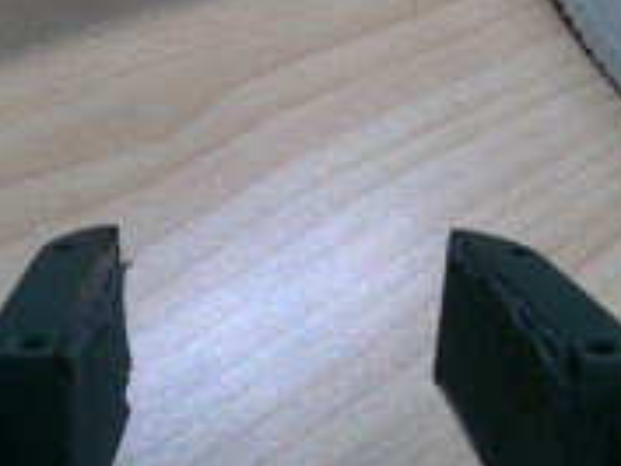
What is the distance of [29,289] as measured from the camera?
83 millimetres

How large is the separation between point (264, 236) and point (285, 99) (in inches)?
1.48

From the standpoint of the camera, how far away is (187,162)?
0.515ft

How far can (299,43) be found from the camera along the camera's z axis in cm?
18.6

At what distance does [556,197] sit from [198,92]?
85 mm

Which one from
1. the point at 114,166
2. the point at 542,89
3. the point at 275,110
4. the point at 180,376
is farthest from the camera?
the point at 542,89

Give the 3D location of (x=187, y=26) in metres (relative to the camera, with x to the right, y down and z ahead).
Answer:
(-0.029, -0.047, 0.178)

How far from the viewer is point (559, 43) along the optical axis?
0.704 ft

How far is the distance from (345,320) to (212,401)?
0.104 feet

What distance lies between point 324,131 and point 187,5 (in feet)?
0.150

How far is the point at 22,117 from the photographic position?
151 mm

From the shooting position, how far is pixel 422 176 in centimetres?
17.3

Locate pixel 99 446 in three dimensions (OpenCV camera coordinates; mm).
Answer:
(-24, 24, 84)

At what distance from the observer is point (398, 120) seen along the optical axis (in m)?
0.181

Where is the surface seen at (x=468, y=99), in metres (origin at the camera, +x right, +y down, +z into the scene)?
(0.037, -0.032, 0.191)

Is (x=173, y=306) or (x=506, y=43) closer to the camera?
(x=173, y=306)

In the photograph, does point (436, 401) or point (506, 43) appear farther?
point (506, 43)

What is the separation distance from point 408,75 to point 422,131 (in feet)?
0.057

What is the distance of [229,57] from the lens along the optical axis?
0.579ft

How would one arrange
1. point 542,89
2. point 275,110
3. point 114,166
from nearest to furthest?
point 114,166, point 275,110, point 542,89

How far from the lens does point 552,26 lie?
0.714 feet

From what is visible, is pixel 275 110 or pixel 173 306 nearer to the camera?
pixel 173 306

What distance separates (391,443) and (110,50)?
4.03 inches
